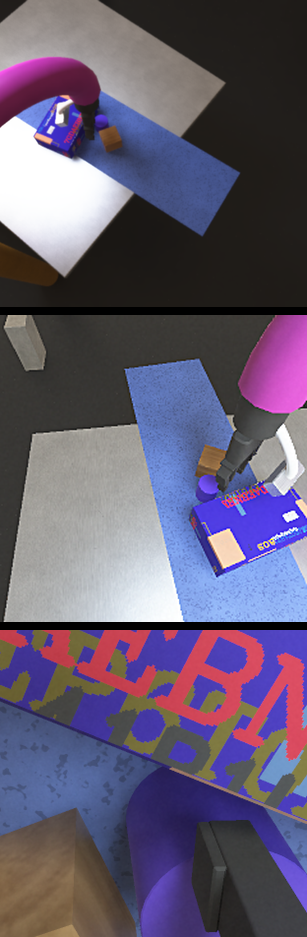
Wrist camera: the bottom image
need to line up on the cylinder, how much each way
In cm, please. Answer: Right: 1.8 centimetres and down: 0.8 centimetres.
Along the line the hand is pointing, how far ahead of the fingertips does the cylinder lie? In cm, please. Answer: Around 0.5 centimetres.
